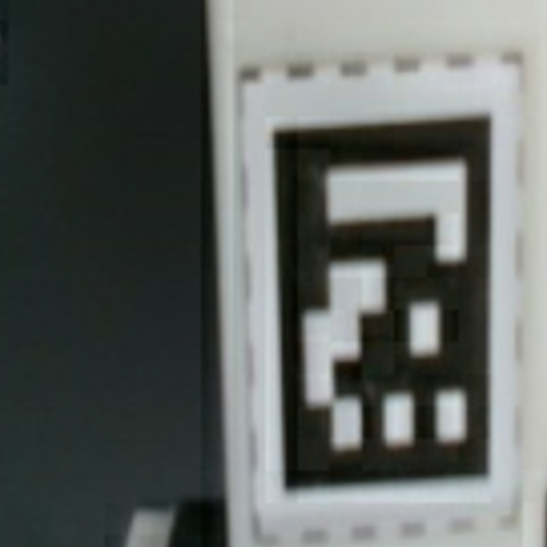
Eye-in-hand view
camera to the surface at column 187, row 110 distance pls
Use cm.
21.5 centimeters
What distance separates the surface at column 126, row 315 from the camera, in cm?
22.6 centimeters
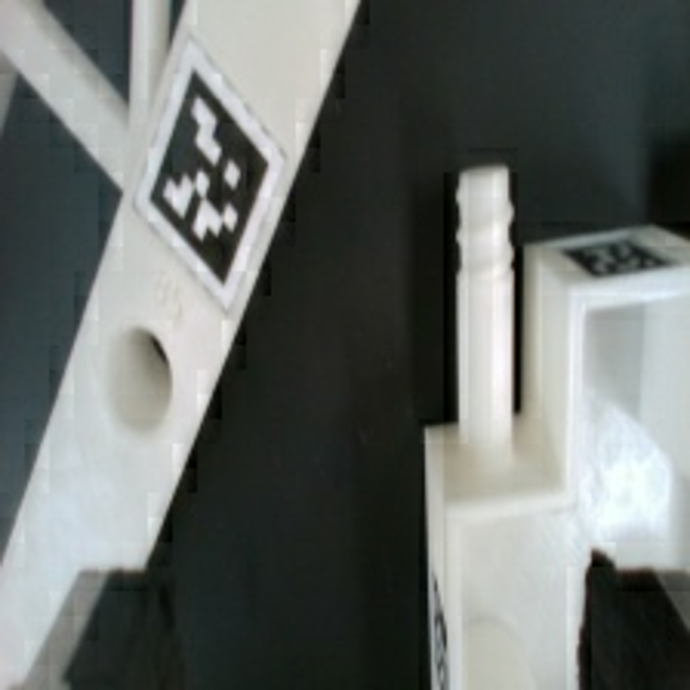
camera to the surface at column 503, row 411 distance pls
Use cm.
13.6 centimeters
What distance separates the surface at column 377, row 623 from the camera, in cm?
16.4 centimeters
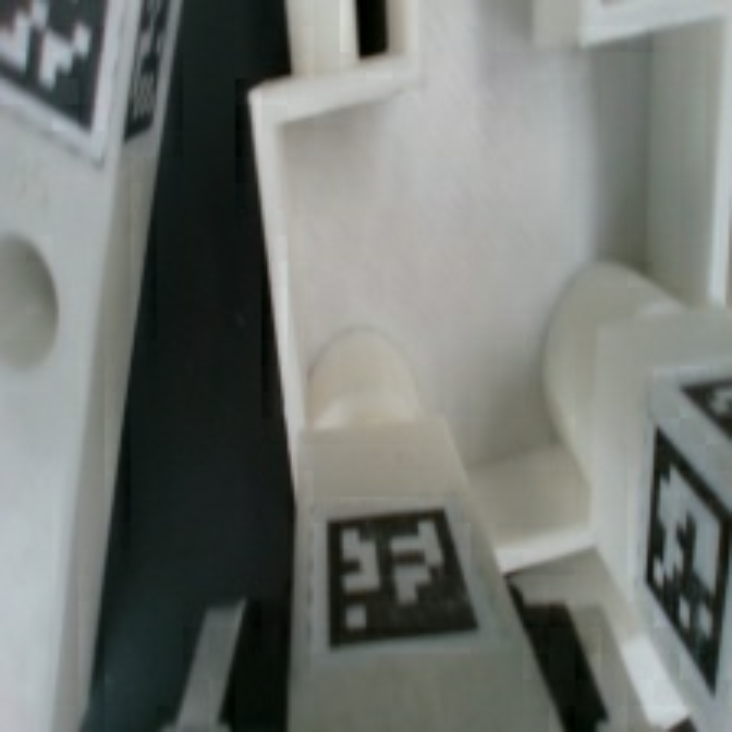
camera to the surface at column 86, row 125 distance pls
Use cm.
9.9 centimeters
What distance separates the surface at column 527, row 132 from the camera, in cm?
13.6 centimeters
